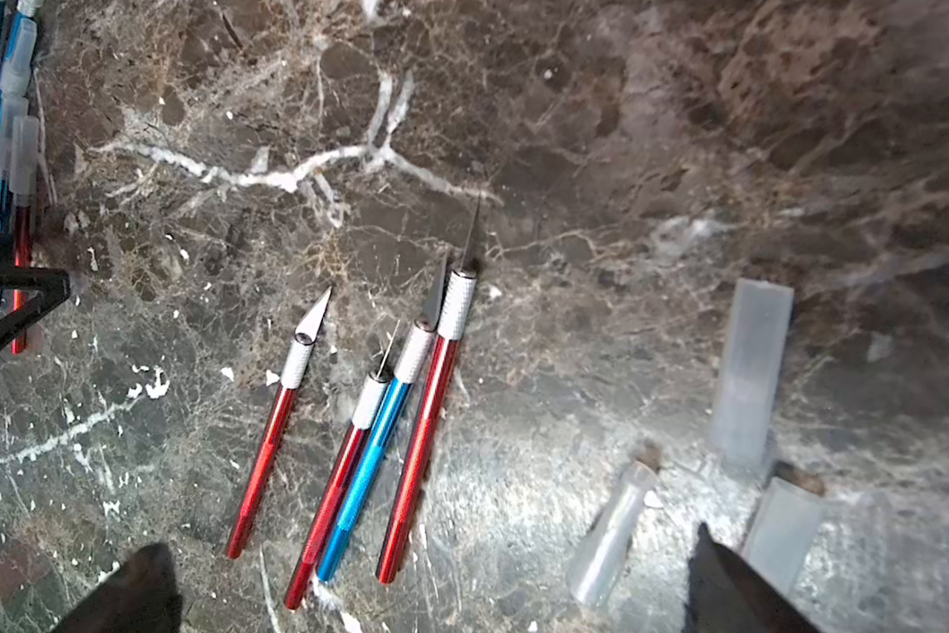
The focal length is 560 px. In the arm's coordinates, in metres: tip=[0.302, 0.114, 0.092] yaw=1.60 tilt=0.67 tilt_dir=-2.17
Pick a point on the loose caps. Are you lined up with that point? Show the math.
Loose caps: at (749, 378)
Spot straight below the gripper: (581, 412)
Error right in the picture ≈ 0.043 m
Error up in the picture ≈ 0.020 m
Picture right, in the arm's axes = (cos(yaw), sin(yaw)) = (cos(1.60), sin(1.60)) = (-0.029, 1.000)
Picture up, in the arm's axes = (-sin(yaw), cos(yaw)) = (-1.000, -0.029)
Move = error right × picture right + error up × picture up = 0.043 × (-0.029, 1.000) + 0.020 × (-1.000, -0.029) = (-0.021, 0.042) m
Goal = tip + move = (0.302, 0.114) + (-0.021, 0.042) = (0.281, 0.156) m
Distance to move = √((-0.021)² + 0.042²) = 0.047 m
Lined up (within 0.02 m)? 0.047 ≥ 0.02, so no
